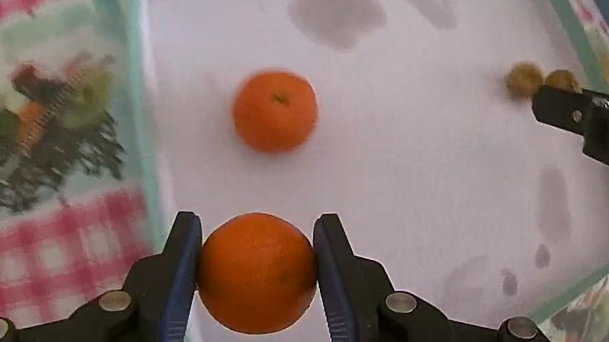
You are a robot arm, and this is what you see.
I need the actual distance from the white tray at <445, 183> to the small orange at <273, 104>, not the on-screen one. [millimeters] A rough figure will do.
107 mm
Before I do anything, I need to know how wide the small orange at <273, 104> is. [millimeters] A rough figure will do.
38 mm
